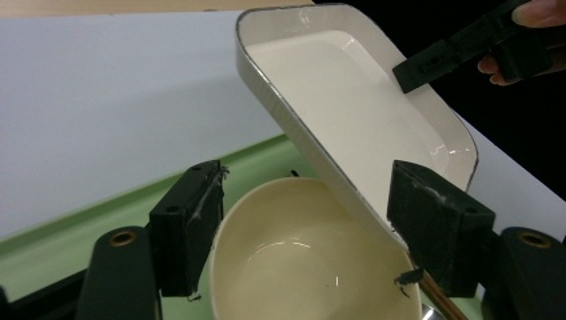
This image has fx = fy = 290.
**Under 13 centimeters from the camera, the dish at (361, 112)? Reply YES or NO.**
NO

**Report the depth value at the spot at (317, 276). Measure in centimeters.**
21.4 centimeters

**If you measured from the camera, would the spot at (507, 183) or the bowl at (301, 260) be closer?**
The bowl at (301, 260)

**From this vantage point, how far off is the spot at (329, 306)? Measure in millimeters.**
205 millimeters

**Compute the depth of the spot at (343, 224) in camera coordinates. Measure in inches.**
8.2 inches

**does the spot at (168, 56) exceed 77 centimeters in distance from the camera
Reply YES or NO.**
NO

